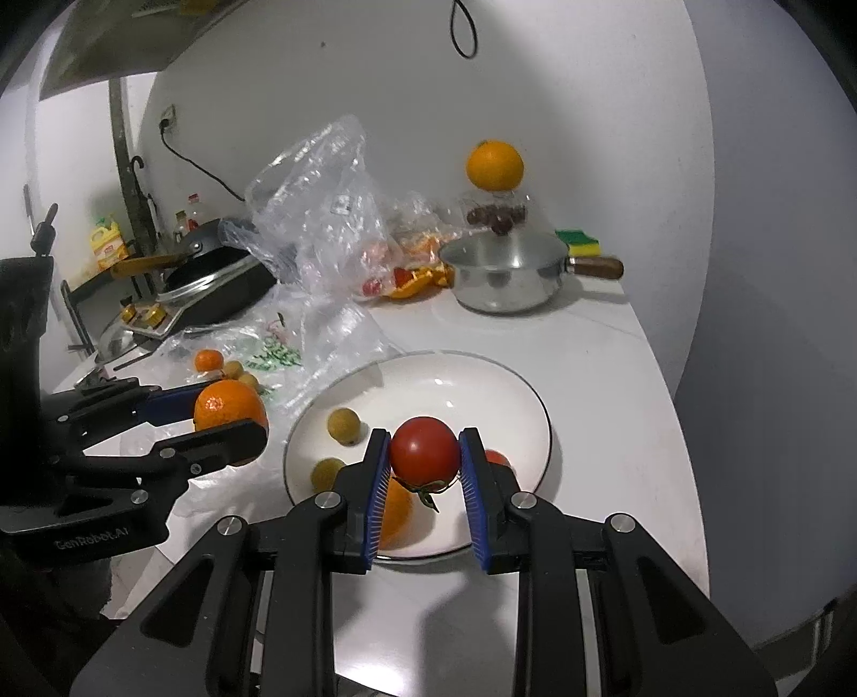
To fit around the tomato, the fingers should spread 2.6 cm.
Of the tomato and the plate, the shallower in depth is the tomato.
